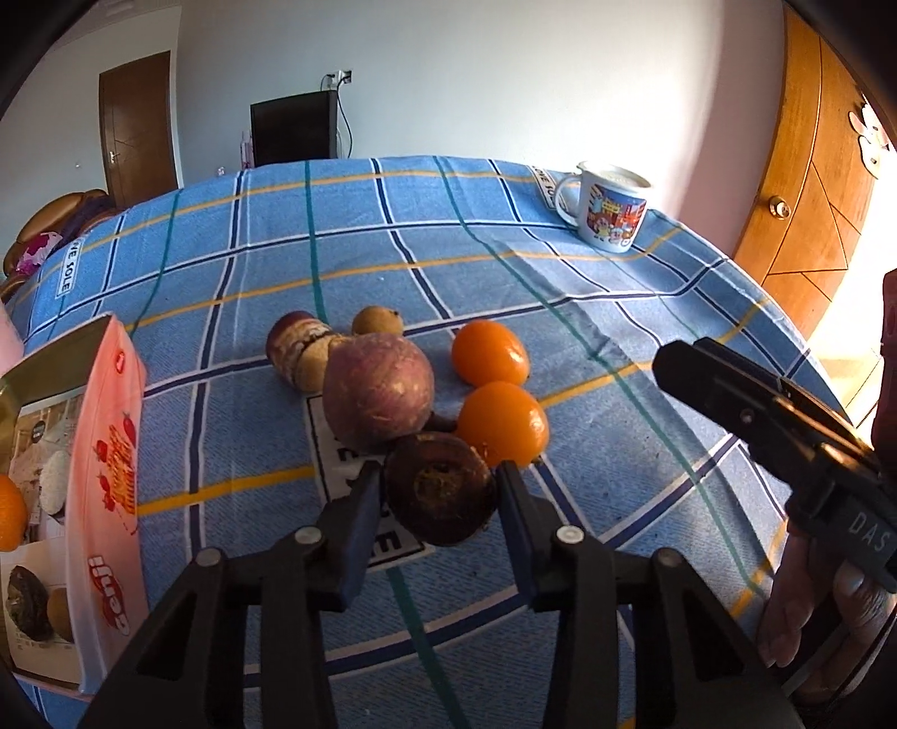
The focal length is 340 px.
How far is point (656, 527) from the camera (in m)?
0.127
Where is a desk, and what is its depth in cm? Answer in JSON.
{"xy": [617, 314], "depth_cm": 24.9}
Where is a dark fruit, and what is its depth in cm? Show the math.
Pixel: (440, 497)
Edges: (394, 516), (480, 456)
Size in the image = sqrt((480 - 394)^2 + (516 - 456)^2) = 105 px
Actual size ≈ 3.6 cm
Distance = focal length * actual size / size in the image = 340 * 3.6 / 105 = 11.7 cm
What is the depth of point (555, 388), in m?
0.183
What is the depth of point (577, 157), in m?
0.881
